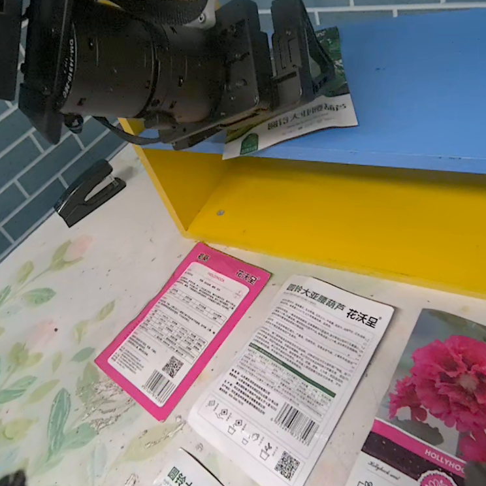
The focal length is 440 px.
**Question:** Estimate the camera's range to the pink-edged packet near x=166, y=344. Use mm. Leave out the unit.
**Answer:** 452

